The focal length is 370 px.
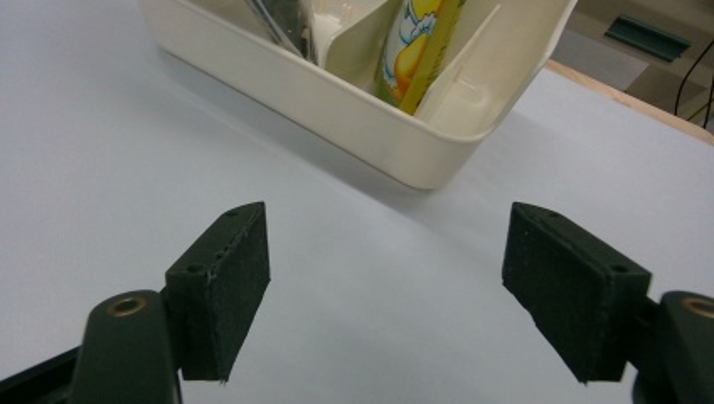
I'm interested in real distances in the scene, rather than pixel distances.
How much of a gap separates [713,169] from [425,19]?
281 mm

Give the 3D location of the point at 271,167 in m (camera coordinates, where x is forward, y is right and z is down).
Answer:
(0.196, -0.045, -0.018)

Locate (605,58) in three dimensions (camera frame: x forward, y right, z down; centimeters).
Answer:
(163.4, 112.0, -64.6)

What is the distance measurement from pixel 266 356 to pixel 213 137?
0.121 m

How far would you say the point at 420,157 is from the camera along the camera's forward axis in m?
0.177

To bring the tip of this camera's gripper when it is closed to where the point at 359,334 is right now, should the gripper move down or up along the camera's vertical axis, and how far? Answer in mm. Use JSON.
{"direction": "down", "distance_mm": 49}

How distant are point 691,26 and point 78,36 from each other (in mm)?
1405

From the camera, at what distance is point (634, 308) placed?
6.5cm

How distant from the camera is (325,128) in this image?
19.9cm

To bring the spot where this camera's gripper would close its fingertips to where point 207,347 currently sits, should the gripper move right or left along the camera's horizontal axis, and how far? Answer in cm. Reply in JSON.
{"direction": "left", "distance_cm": 3.6}

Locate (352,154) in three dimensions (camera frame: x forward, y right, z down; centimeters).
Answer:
(20.3, -0.2, -2.6)

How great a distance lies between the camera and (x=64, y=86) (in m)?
0.201

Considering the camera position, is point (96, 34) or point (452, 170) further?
point (96, 34)

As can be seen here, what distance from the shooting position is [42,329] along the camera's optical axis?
130 millimetres

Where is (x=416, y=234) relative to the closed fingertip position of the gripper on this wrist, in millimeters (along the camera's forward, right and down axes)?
(77, 22, 11)

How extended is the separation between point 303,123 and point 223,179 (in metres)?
0.054

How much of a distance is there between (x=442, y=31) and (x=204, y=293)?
136mm

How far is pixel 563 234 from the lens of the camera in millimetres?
79

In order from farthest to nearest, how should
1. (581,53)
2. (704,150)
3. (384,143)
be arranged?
(581,53)
(704,150)
(384,143)

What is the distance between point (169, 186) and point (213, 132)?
42 mm

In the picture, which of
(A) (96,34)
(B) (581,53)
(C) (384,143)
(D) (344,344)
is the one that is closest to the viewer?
(D) (344,344)

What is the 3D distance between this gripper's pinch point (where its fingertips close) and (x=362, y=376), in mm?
69

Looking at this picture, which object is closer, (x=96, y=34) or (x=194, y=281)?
(x=194, y=281)

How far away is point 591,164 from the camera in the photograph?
10.11 inches

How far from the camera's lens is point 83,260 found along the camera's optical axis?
147 mm

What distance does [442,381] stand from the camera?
14.7 cm

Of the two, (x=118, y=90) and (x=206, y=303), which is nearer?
(x=206, y=303)
